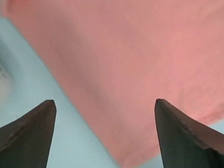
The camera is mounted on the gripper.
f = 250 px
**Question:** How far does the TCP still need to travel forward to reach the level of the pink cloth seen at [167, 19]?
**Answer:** 13.5 cm

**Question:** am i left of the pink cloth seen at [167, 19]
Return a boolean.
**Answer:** true

